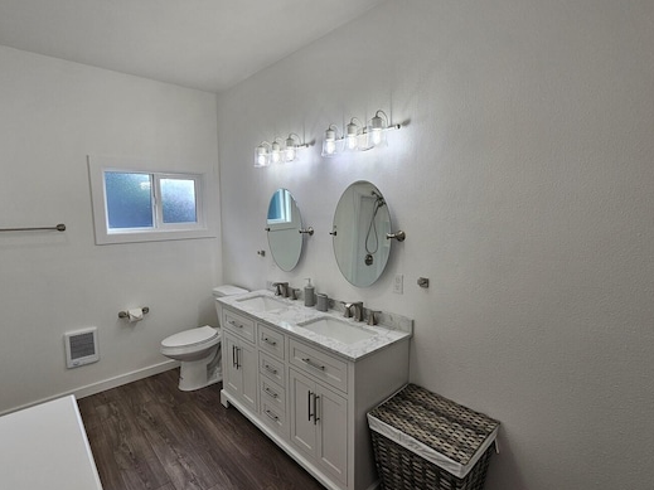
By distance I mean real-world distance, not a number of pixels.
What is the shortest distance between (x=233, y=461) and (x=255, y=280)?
1.45 meters

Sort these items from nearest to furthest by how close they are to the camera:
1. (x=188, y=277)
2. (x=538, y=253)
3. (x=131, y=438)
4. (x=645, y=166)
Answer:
(x=645, y=166), (x=538, y=253), (x=131, y=438), (x=188, y=277)

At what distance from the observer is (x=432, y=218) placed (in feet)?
5.51

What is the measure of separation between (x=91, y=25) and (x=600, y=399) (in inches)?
131

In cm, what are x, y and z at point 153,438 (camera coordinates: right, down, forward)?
(-118, 132, 226)

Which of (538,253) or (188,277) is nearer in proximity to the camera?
(538,253)

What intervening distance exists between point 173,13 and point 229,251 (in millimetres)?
2054

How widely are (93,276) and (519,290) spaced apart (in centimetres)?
310

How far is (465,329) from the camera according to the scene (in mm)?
1582

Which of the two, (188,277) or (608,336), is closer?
(608,336)

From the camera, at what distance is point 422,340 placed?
69.7 inches

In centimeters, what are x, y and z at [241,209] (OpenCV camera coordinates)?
(-83, -35, 317)

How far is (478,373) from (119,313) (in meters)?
2.88

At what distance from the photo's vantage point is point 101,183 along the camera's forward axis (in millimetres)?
2732

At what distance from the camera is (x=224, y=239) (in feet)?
11.4

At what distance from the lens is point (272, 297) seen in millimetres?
2672

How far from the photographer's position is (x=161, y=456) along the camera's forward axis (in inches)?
82.4

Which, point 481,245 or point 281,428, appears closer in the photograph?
point 481,245

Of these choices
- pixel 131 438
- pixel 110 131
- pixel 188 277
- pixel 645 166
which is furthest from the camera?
pixel 188 277

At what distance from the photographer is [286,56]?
2.48 metres

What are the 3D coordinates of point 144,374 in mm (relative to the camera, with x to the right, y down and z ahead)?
(-1689, 1202, 3069)

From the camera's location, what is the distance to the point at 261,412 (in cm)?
222

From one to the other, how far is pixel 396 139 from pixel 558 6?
845 mm
